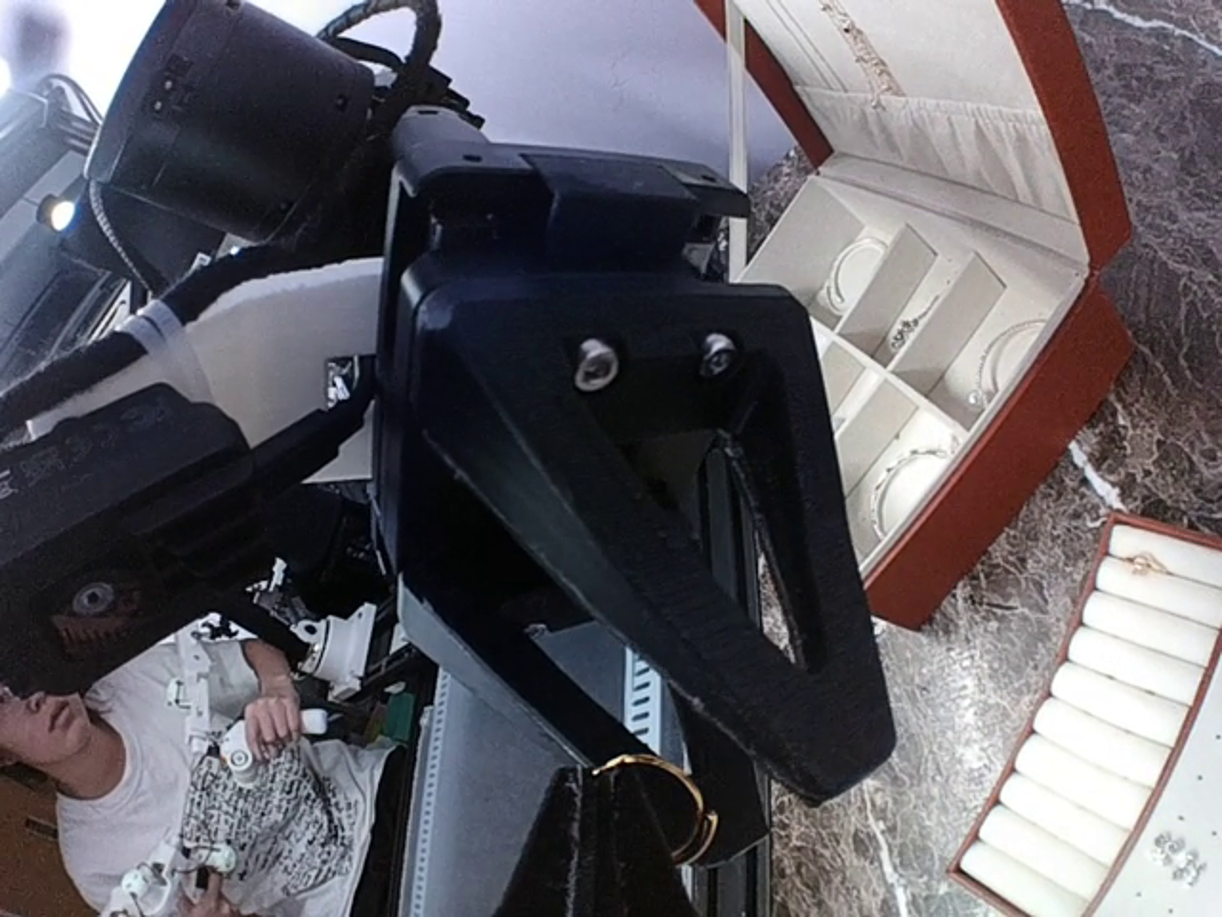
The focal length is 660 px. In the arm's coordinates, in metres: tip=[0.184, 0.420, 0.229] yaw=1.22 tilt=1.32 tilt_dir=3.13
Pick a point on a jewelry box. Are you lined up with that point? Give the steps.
Jewelry box: pixel (957, 220)
Where the gripper would land, going straight down: (1023, 805)
Gap right in the image ≈ 0.085 m, ignoring height (the point only appears left of the landing spot because of the viewpoint)
Gap up in the image ≈ 0.238 m
Image right, in the arm's axes = (cos(yaw), sin(yaw)) = (cos(1.22), sin(1.22)) = (0.344, 0.939)
Image up, in the arm's axes = (-sin(yaw), cos(yaw)) = (-0.939, 0.344)
Move = gap right · image right + gap up · image up = 0.085 · (0.344, 0.939) + 0.238 · (-0.939, 0.344) = (-0.194, 0.162) m
Goal = tip + move = (0.184, 0.420) + (-0.194, 0.162) = (-0.010, 0.582) m
Distance to move = √((-0.194)² + 0.162²) = 0.253 m
Lined up (within 0.02 m)? 0.253 ≥ 0.02, so no
